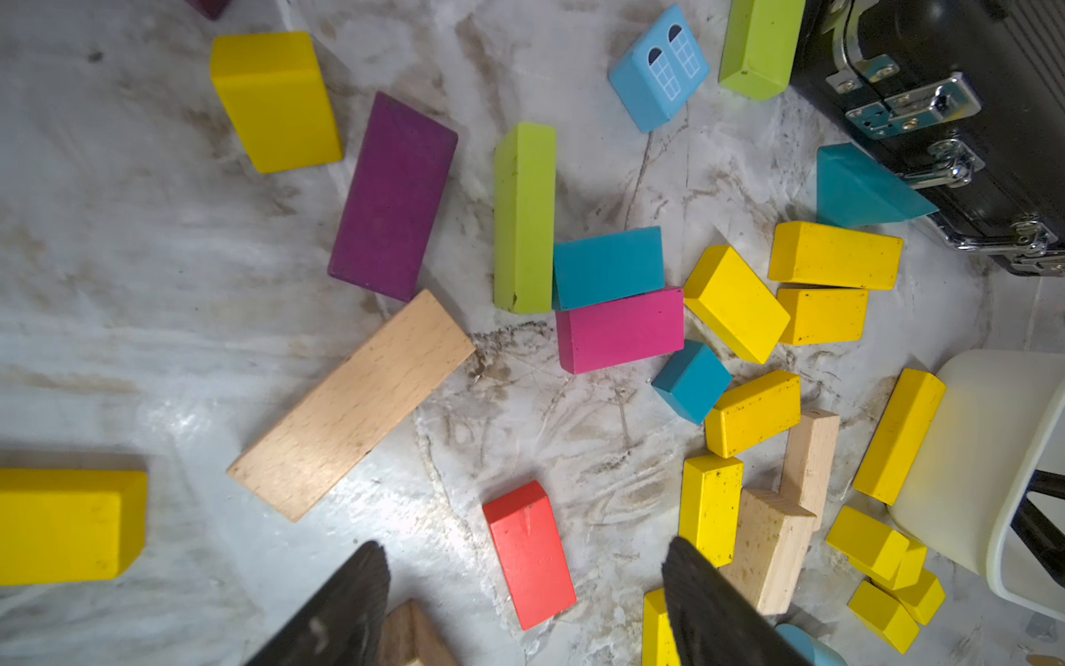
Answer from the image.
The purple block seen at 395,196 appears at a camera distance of 0.129 meters.
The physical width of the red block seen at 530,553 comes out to 0.029 meters.
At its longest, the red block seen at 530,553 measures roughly 0.061 meters.
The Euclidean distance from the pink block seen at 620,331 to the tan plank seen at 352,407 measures 0.113 meters.
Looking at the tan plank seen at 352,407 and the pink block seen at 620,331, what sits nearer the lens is the tan plank.
